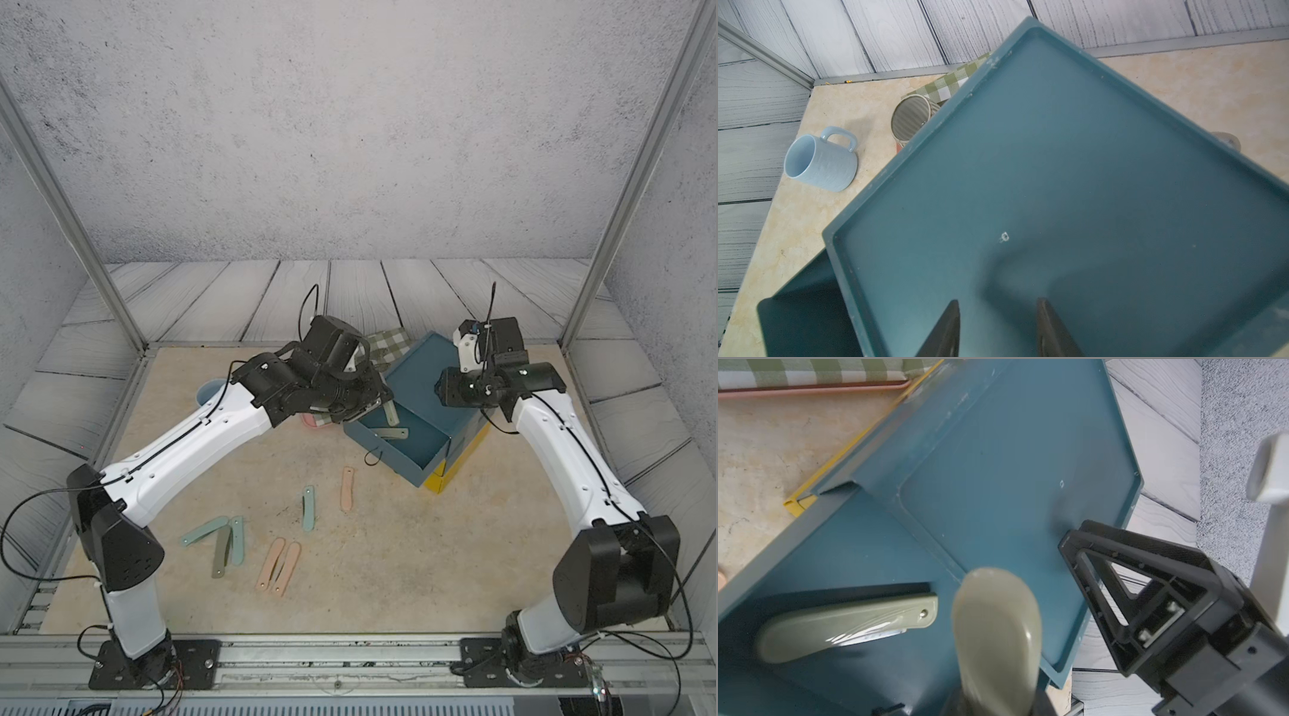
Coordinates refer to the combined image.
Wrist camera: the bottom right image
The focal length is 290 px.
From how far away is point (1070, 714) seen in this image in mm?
635

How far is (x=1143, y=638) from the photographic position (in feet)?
0.478

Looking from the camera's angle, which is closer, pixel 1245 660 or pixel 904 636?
pixel 1245 660

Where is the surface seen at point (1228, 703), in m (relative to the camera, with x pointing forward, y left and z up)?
(0.144, -0.106, -0.073)

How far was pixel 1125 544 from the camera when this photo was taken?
15.4cm

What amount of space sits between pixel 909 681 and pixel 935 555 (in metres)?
0.090

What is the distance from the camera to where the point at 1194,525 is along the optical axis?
53.1 centimetres

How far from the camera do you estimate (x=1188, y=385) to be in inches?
20.40

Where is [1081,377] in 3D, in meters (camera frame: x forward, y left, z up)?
(0.201, -0.054, 0.104)

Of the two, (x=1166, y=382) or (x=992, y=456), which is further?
(x=1166, y=382)

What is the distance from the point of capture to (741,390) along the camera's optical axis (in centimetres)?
22.9

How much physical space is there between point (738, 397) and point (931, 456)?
24.3cm

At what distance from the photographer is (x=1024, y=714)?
3.06 inches

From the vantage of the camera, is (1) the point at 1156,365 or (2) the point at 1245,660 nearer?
(2) the point at 1245,660

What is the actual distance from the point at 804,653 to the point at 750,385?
232 mm

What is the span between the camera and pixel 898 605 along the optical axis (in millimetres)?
158

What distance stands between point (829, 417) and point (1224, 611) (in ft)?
1.140
